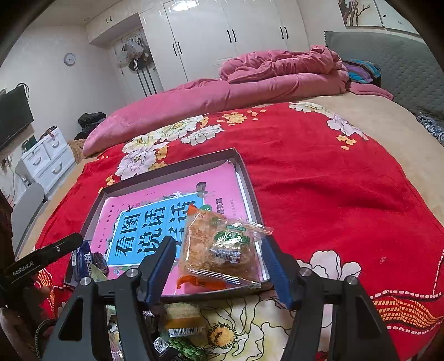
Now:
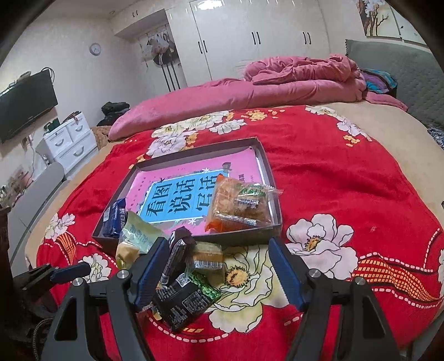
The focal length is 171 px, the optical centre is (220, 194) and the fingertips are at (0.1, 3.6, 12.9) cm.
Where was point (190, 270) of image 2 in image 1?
[166, 336]
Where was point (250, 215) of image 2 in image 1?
[232, 268]
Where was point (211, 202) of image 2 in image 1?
[183, 242]
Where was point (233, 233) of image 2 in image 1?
[211, 293]
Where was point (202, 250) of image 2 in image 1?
[176, 316]
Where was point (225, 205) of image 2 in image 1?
[199, 252]
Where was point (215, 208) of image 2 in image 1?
[186, 258]
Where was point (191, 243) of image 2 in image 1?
[159, 313]
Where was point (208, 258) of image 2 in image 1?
[184, 324]
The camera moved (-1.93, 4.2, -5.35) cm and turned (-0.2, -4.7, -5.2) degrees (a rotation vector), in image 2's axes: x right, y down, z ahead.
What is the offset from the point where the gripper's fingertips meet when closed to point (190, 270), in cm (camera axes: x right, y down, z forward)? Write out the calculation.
Match in image 1: (166, 336)
Lens distortion: too large to triangulate
Estimated depth ≈ 16.2 cm
Right of the camera ≈ -3.0 cm
Down from the camera ≈ 7.8 cm
Offset = (right, down, depth) − fingertips = (-3.0, 7.8, 16.2) − (0.1, 3.6, 12.9) = (-3.1, 4.2, 3.3) cm
Between the fingers? no
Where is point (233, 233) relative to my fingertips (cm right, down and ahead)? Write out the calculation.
Match in image 1: (211, 293)
Lens distortion: too large to triangulate
Estimated depth ≈ 18.5 cm
Right of the camera = (x − centre x) × depth / focal length = (233 − 220) × 18.5 / 171 = 1.4 cm
Down from the camera = (y − centre y) × depth / focal length = (233 − 194) × 18.5 / 171 = 4.2 cm
Offset = (right, down, depth) − fingertips = (1.4, 4.2, 18.5) − (0.1, 3.6, 12.9) = (1.3, 0.6, 5.6) cm
Between the fingers? no
